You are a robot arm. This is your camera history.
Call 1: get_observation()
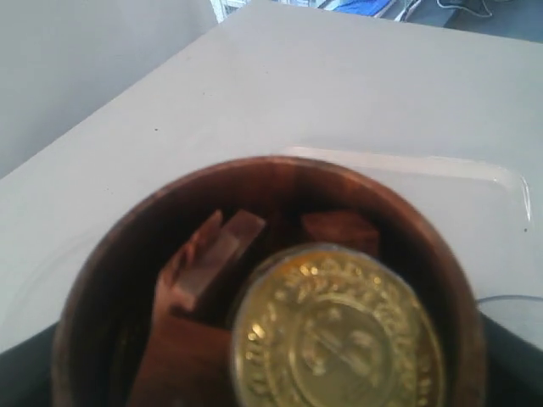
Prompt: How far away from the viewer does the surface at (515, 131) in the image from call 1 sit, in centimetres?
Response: Approximately 42.0 cm.

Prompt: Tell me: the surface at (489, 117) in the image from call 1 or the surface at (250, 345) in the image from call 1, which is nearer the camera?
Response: The surface at (250, 345) in the image from call 1 is the nearer one.

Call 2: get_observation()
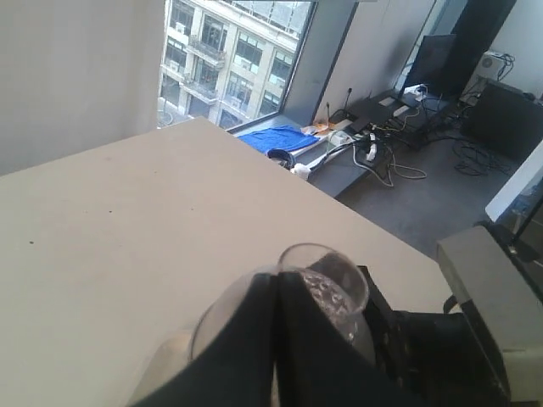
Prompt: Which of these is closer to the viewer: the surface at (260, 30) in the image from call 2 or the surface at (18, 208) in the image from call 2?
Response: It looks like the surface at (18, 208) in the image from call 2 is nearer.

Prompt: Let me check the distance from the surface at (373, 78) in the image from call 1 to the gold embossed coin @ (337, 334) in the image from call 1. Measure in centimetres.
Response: roughly 49.5 cm

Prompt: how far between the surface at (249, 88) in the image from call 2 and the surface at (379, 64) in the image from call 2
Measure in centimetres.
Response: The distance is about 86.2 cm.

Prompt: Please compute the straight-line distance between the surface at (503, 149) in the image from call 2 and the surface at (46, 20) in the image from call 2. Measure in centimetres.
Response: Around 308.4 cm.

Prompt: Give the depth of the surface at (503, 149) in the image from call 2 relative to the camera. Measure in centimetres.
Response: It's 291.8 cm away.

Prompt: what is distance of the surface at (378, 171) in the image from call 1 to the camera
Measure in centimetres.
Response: The surface at (378, 171) in the image from call 1 sits about 40.8 cm away.

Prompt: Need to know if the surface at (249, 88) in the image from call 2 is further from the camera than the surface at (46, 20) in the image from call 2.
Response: Yes.

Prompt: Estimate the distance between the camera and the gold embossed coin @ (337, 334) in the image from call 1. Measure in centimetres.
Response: It's 6.8 cm away.

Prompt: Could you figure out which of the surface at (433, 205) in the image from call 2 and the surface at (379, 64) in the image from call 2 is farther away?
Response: The more distant is the surface at (379, 64) in the image from call 2.

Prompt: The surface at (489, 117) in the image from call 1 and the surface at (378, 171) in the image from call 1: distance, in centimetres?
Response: Just about 14.0 cm.

